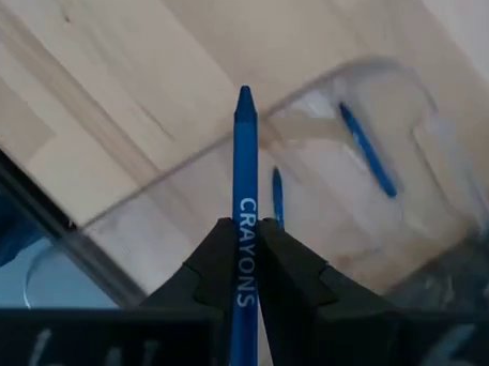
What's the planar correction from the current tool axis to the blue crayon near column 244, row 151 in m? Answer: 0.003 m to the left and 0.025 m up.
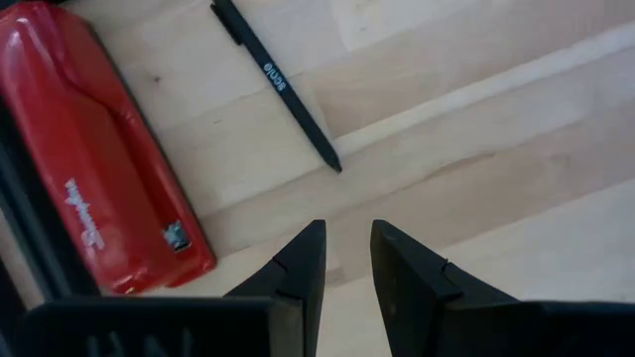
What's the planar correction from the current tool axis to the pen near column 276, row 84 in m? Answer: 0.038 m to the left and 0.043 m up.
